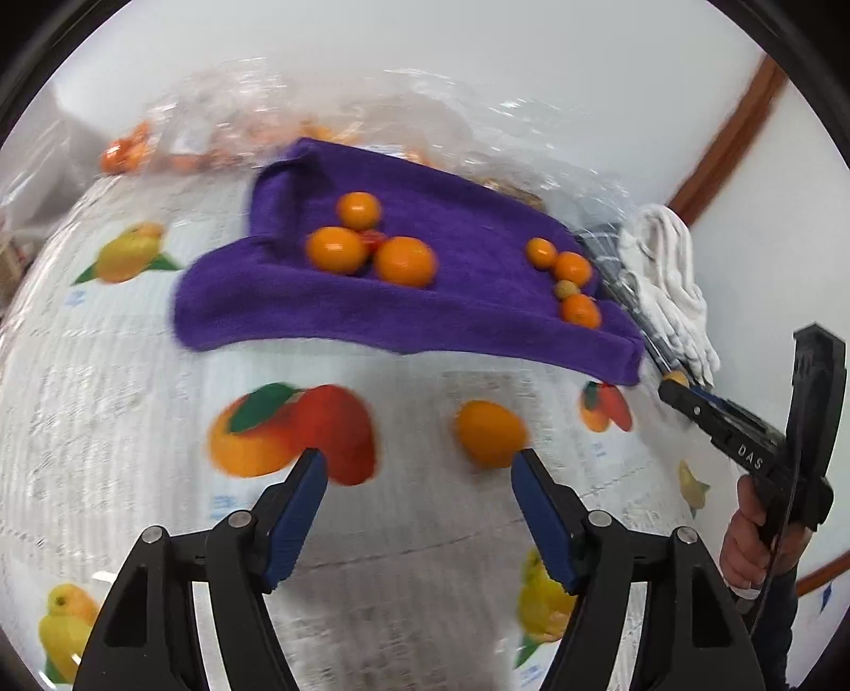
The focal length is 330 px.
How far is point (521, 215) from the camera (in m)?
0.350
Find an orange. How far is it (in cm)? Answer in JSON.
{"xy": [402, 260], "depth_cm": 19.6}
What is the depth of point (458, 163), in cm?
31.8
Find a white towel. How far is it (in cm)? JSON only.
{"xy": [656, 250], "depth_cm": 36.4}
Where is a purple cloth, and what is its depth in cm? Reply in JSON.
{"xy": [252, 288], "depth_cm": 14.0}
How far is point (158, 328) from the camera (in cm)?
13.7
